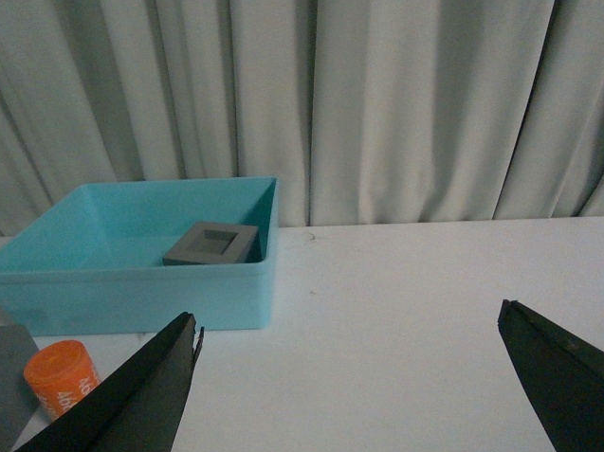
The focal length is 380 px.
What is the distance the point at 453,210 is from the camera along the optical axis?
655 mm

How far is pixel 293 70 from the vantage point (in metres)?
0.523

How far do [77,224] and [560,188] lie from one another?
2.537 ft

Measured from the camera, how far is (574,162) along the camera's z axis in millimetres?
599

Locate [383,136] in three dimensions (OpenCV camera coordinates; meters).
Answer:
(0.125, -0.136, 0.578)

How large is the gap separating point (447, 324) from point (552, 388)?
40.0 centimetres

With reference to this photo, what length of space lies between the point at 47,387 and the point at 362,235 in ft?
1.520

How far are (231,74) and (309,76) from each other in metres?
0.109

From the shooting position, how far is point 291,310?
482 mm

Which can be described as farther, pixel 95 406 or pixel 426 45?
pixel 426 45

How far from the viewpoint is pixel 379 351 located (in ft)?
1.380

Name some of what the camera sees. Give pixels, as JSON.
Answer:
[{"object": "box", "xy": [139, 293]}]

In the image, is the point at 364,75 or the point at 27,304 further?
the point at 364,75

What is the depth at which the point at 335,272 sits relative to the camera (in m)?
0.547

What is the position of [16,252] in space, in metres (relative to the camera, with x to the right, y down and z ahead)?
(-0.346, 0.032, 0.453)

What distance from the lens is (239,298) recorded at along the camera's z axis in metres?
0.419

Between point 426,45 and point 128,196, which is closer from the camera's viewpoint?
point 426,45

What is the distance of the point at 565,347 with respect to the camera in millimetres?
78
